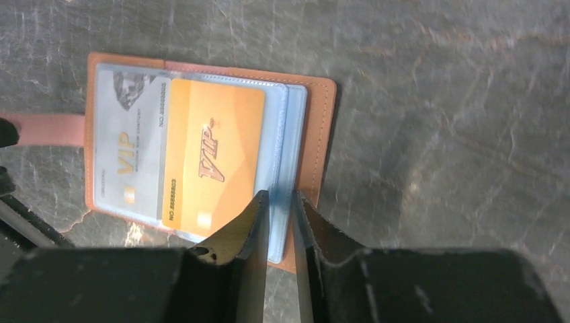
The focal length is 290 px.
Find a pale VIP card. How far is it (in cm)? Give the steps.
Pixel: (131, 91)
Endpoints: (123, 215), (134, 67)
Apparent span = sqrt((134 - 123)**2 + (215 - 67)**2) = 148 px
Real span ~ 9.2 cm
Distance from the camera = focal length * real span / apparent span = 290 * 9.2 / 148 = 18.0 cm
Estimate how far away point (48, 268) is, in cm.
3.2
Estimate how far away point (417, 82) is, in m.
0.13
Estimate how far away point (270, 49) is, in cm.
15.0
